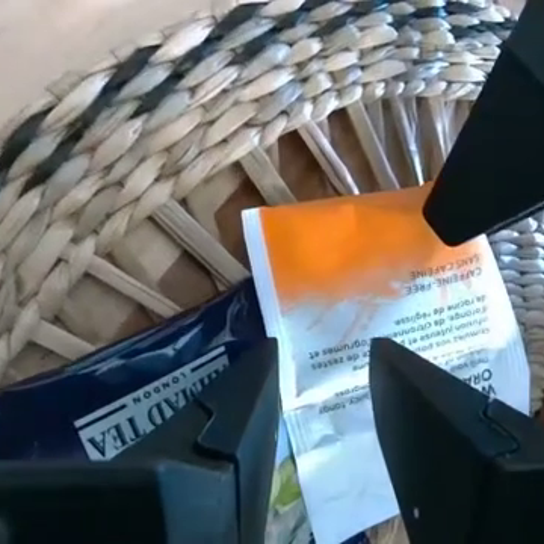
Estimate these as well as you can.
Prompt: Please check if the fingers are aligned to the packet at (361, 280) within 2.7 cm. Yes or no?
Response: yes

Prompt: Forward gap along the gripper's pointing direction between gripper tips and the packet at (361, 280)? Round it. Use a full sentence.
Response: The approach depth from the fingertips to the packet at (361, 280) is about 1 cm.

